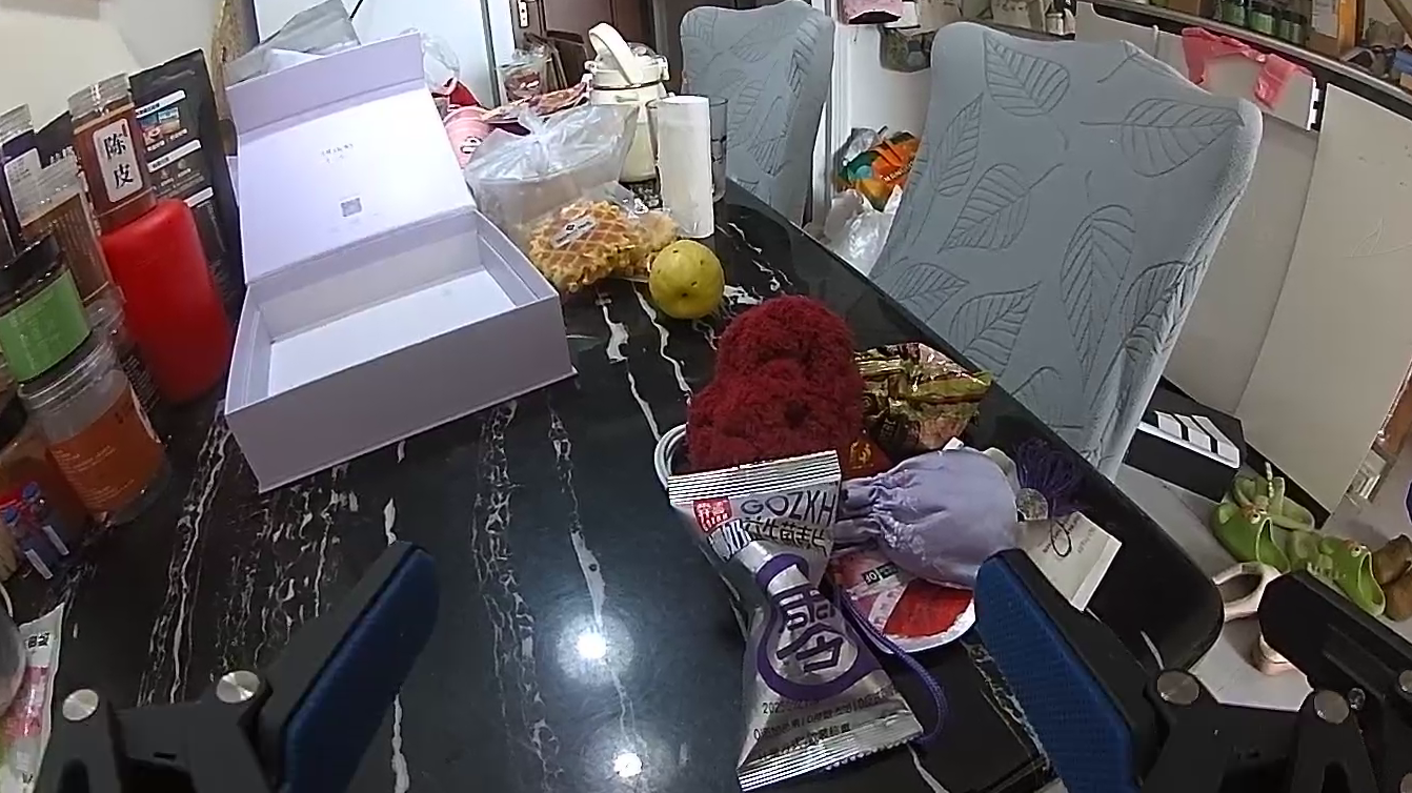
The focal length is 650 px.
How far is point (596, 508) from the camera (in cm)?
31.4
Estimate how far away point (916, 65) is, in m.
2.067
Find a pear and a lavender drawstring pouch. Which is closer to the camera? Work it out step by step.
Pear: at (688, 278), depth ≈ 43.4 cm
Lavender drawstring pouch: at (925, 512), depth ≈ 24.4 cm
Comparison: 24.4 < 43.4
Closer: lavender drawstring pouch
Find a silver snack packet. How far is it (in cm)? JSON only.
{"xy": [799, 638], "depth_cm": 19.8}
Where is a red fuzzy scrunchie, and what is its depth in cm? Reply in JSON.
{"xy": [778, 386], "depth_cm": 27.1}
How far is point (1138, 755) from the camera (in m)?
0.053
